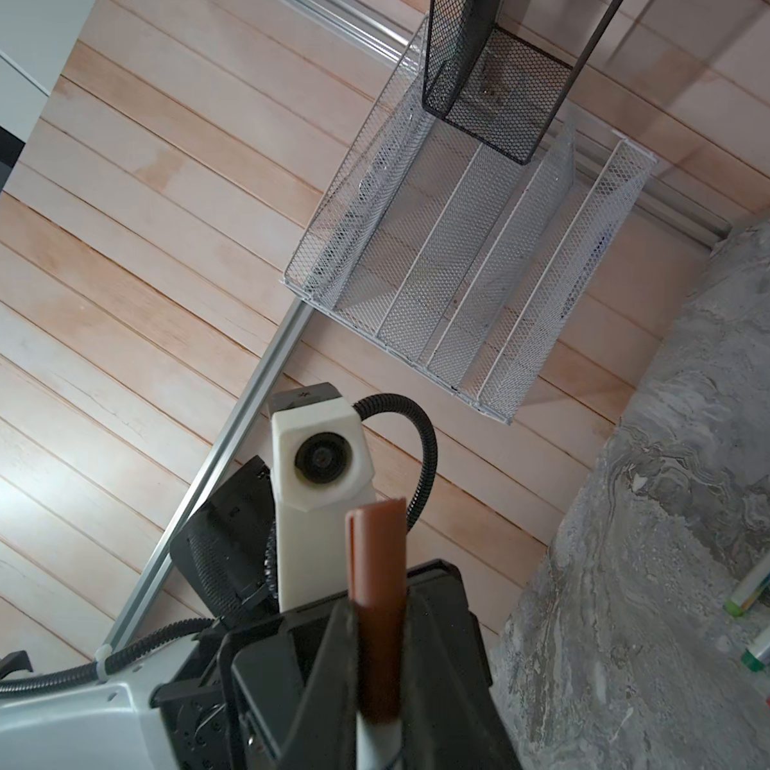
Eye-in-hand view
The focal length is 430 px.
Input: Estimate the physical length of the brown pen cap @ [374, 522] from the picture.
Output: close to 4.0 cm
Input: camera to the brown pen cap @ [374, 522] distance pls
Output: Roughly 8.2 cm.
